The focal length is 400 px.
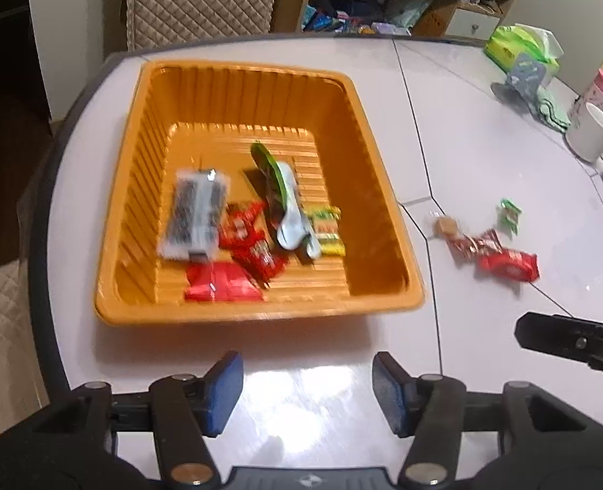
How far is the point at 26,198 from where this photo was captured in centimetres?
32.3

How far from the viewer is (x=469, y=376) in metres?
0.311

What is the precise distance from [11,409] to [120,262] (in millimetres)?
463

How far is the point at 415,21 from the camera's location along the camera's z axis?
1.263 m

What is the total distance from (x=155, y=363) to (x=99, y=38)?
1.301 metres

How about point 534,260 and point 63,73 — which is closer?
point 534,260

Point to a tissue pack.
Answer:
[522,47]

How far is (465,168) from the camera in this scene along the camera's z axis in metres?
0.469

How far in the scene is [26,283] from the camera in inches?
10.94

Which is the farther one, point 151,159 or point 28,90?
point 28,90

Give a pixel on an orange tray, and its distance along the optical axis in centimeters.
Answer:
(373, 149), 34.1 centimeters

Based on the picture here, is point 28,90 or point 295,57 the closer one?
point 295,57

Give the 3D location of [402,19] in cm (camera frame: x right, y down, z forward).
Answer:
(36.5, -83.1, 126.5)

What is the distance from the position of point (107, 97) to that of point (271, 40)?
26.4 cm

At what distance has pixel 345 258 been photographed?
342mm

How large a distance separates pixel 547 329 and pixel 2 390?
68.7 cm

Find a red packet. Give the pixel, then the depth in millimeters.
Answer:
[508, 263], 359 millimeters

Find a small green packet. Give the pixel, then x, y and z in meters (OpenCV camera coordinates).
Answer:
(510, 214), at (0.243, -0.038, 0.419)

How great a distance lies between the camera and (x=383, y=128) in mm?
475

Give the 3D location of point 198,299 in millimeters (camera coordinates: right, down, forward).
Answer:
(-67, 35, 250)

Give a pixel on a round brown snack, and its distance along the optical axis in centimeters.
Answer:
(445,226), 38.6 centimeters

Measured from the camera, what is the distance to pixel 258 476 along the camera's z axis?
5.6 cm
